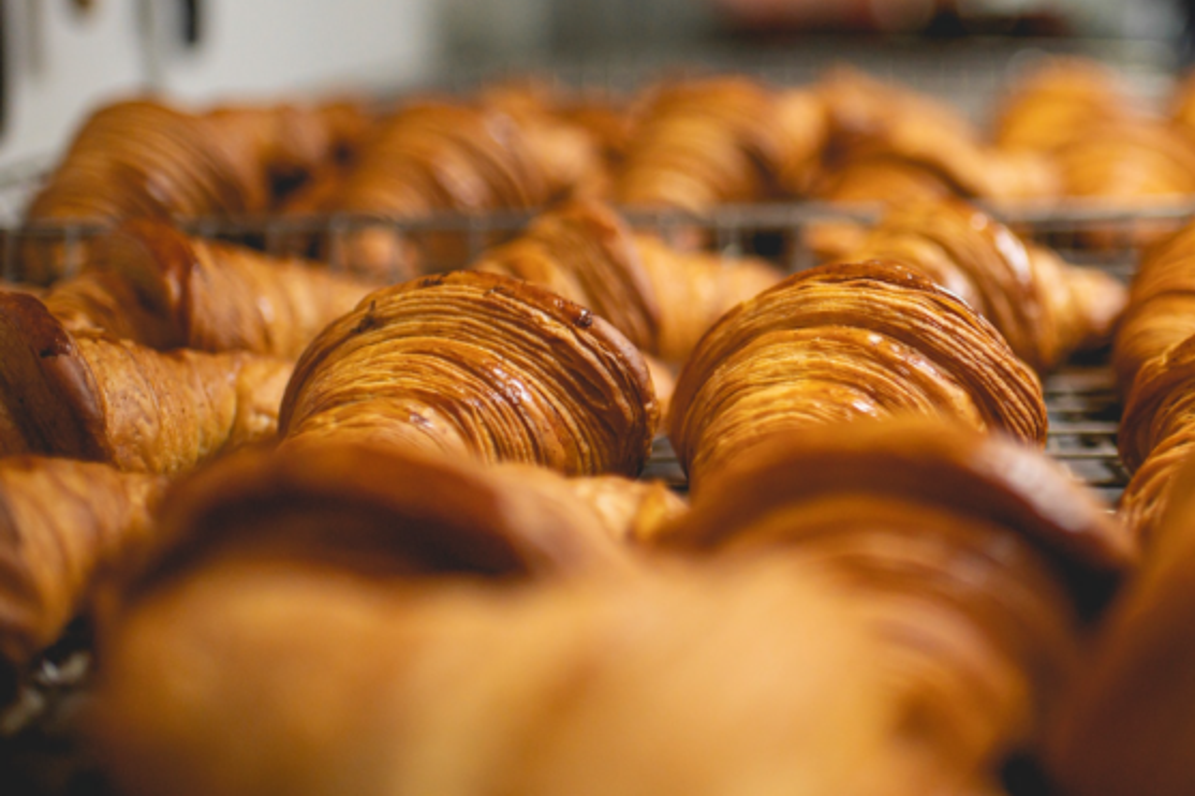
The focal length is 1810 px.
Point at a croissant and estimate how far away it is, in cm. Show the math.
Position in the image: (378, 520)
Opposite edges: (159, 516), (606, 524)
Size in the image = √((606 - 159)² + (524 - 516)²) = 447 px
Actual size ≈ 8.5 cm
Depth = focal length · actual size / size in the image = 1810 · 8.5 / 447 = 34.4 cm
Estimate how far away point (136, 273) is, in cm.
46.4
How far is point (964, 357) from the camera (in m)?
0.413
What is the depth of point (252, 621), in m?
0.330
